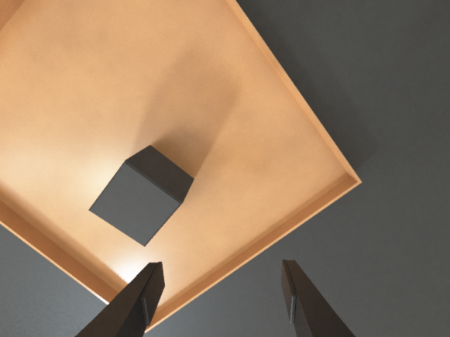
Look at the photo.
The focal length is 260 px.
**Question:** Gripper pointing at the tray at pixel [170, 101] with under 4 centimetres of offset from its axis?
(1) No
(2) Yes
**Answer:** (1) No

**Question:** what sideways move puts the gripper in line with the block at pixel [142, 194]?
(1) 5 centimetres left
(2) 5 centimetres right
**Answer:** (1) 5 centimetres left

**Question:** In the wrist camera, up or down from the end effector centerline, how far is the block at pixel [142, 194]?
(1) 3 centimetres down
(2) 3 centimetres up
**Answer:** (2) 3 centimetres up

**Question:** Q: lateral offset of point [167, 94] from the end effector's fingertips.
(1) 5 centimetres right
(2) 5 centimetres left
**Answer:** (2) 5 centimetres left

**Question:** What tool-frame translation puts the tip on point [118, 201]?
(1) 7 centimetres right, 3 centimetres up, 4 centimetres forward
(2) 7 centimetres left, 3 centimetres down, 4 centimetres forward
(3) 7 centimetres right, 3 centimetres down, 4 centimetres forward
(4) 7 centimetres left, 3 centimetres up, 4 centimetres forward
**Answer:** (4) 7 centimetres left, 3 centimetres up, 4 centimetres forward

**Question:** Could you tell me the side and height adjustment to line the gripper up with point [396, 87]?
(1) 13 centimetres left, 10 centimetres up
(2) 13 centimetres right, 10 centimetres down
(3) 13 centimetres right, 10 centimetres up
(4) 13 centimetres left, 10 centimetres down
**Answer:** (3) 13 centimetres right, 10 centimetres up

